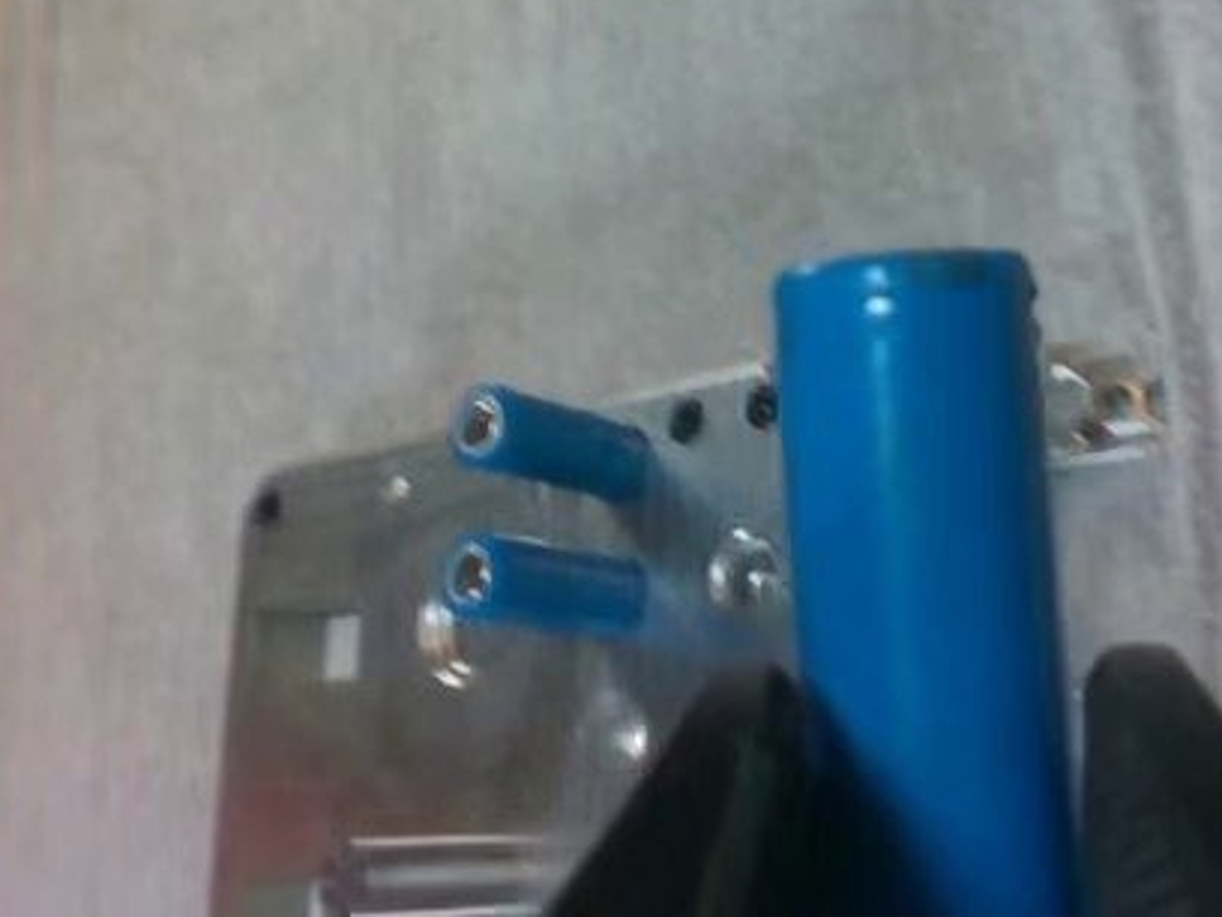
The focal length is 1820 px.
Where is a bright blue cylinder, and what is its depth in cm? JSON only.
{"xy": [906, 591], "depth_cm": 10.1}
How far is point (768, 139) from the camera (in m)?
0.50
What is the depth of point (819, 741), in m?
0.10
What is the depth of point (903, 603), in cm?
10.1
